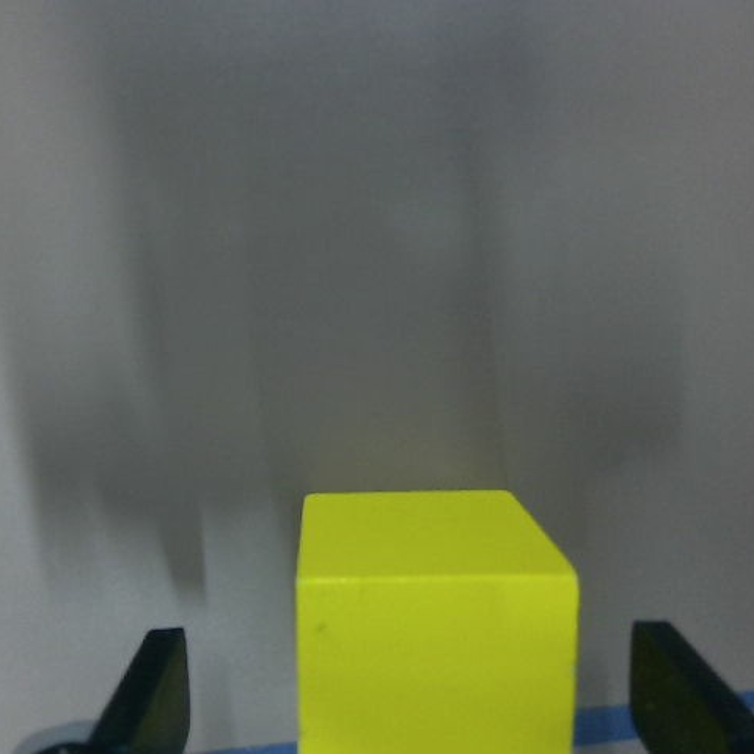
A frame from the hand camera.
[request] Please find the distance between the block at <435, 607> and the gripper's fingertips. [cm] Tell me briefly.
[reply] Measured at the fingertips, my distance to the block at <435, 607> is 3.7 centimeters.
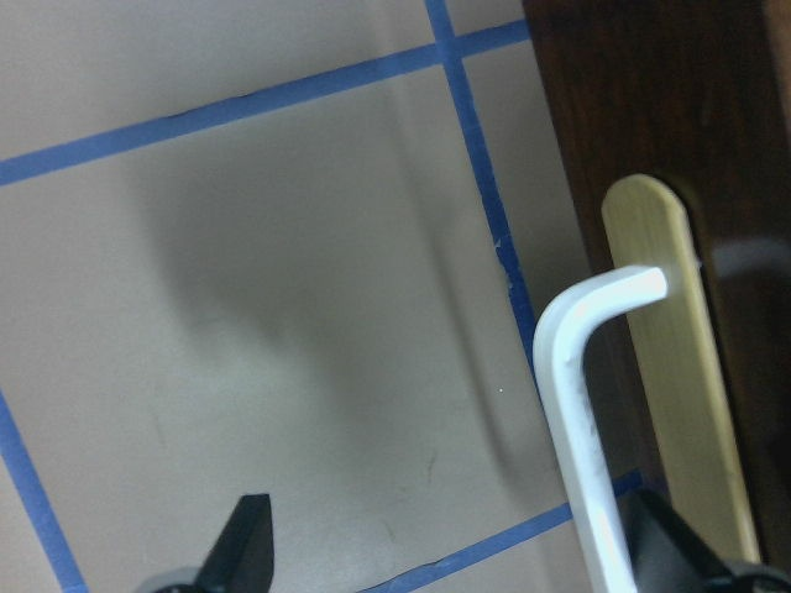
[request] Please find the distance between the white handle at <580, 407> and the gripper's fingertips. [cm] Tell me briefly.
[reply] Measured at the fingertips, my distance to the white handle at <580, 407> is 4.7 centimeters.
